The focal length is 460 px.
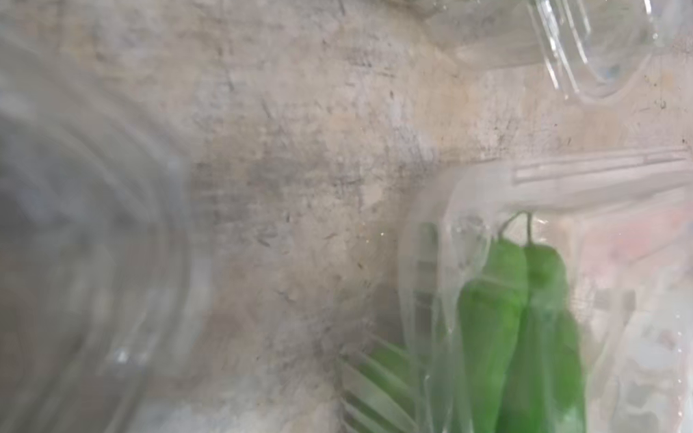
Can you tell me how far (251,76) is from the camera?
11.9cm

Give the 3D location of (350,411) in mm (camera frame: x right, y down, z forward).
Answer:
(2, 53, 137)

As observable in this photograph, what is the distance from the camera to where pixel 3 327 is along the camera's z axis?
9.8cm

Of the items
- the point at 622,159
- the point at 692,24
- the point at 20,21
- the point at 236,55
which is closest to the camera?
the point at 20,21

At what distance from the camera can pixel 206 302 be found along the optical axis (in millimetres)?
116

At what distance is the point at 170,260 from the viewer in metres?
0.111

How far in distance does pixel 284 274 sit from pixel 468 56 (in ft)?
0.300

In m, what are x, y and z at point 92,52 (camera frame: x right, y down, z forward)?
(-0.049, -0.031, 0.102)

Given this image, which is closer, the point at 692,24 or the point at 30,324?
the point at 30,324

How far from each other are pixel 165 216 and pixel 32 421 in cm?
4.3

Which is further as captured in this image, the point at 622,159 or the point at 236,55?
the point at 622,159

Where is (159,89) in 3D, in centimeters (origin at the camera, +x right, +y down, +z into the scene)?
(-3.9, -2.6, 10.9)

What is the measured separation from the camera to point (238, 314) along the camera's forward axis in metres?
0.120

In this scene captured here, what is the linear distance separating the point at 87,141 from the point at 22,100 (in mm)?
12

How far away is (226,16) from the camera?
0.377ft

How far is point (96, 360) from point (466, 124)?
122 millimetres

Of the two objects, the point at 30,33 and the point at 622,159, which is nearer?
the point at 30,33

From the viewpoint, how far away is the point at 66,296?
0.102 meters

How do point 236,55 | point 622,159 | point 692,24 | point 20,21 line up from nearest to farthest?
point 20,21 < point 236,55 < point 622,159 < point 692,24

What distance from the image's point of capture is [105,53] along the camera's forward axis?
10.3 cm

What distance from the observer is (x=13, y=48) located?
3.78 inches

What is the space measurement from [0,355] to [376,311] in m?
0.085
